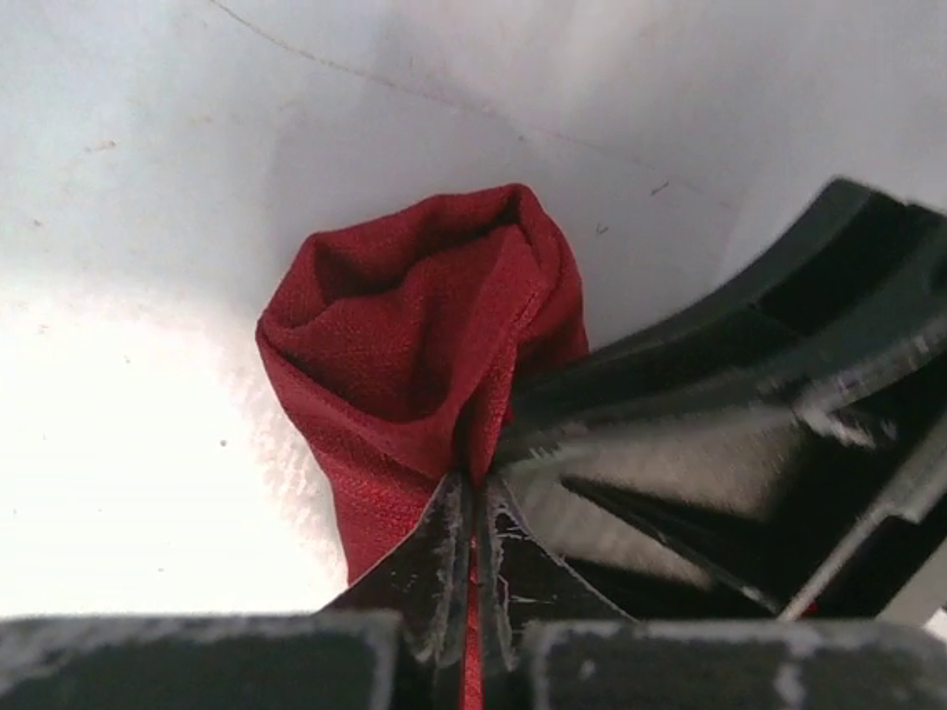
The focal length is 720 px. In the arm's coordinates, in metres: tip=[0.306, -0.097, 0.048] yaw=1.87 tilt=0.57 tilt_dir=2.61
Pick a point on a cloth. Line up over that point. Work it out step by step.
Cloth: at (425, 304)
Where the gripper would land: (409, 402)
Offset right in the picture ≈ -0.004 m
Offset up in the picture ≈ 0.036 m
Picture right, in the arm's axes = (cos(yaw), sin(yaw)) = (cos(1.87), sin(1.87)) = (-0.295, 0.956)
Picture up, in the arm's axes = (-sin(yaw), cos(yaw)) = (-0.956, -0.295)
Move = offset right × picture right + offset up × picture up = -0.004 × (-0.295, 0.956) + 0.036 × (-0.956, -0.295) = (-0.033, -0.014) m
Target = tip + move = (0.306, -0.097) + (-0.033, -0.014) = (0.273, -0.111) m
Length of the move = √((-0.033)² + (-0.014)²) = 0.036 m
Lined up before the move (within 0.02 m)? 0.036 ≥ 0.02, so no
